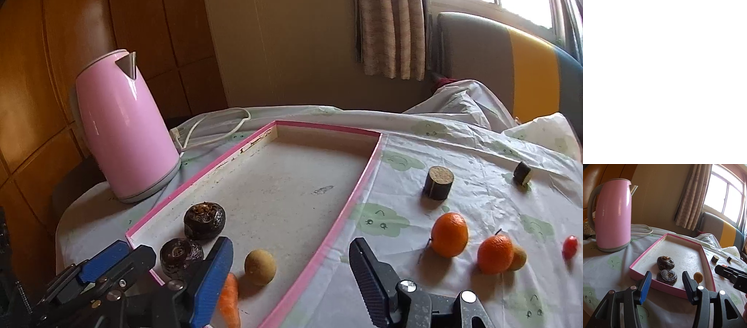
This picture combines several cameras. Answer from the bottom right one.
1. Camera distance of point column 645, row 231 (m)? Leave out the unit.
0.418
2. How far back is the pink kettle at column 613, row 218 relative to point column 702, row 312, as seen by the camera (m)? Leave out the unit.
0.140
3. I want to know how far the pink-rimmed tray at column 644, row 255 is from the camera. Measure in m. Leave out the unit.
0.198
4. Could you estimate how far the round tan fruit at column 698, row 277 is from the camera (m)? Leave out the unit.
0.165
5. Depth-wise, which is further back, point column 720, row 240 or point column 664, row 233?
point column 720, row 240
